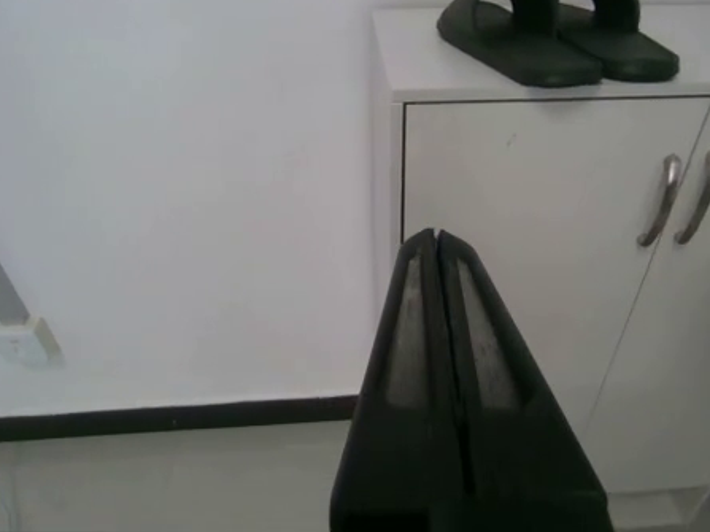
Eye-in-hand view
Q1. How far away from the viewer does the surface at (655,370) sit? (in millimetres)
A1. 550 millimetres.

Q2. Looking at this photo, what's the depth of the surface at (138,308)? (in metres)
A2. Somewhere near 0.789 metres.

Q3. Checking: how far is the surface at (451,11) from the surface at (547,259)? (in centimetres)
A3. ~21.9 centimetres

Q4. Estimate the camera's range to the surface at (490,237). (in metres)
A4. Its depth is about 0.418 metres.

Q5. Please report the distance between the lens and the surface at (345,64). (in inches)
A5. Estimated at 23.3 inches.

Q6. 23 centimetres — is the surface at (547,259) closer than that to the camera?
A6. no

